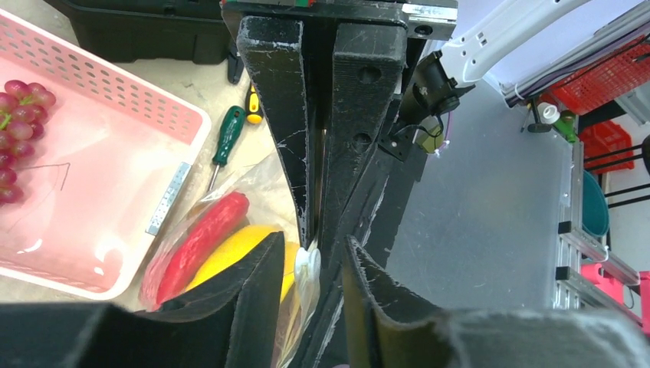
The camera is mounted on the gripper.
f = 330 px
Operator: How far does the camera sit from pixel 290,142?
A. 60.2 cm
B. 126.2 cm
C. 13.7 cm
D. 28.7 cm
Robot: C
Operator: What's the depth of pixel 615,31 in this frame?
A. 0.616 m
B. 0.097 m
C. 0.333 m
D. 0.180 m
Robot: A
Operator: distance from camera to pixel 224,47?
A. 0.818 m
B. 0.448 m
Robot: B
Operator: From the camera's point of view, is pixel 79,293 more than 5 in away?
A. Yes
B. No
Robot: A
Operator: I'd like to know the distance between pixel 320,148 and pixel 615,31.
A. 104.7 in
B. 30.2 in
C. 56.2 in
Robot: B
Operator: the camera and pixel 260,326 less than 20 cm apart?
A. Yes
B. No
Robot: A
